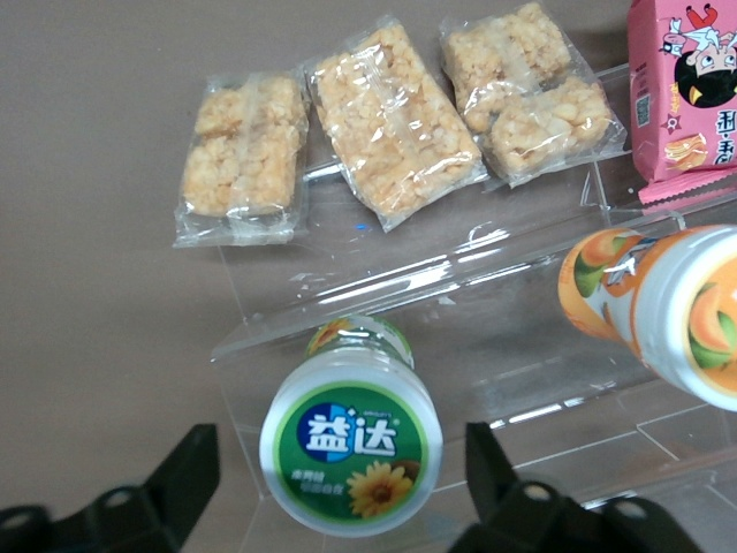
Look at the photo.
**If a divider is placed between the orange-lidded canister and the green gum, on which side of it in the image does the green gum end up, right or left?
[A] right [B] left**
B

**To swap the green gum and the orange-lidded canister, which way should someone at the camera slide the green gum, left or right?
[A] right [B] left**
A

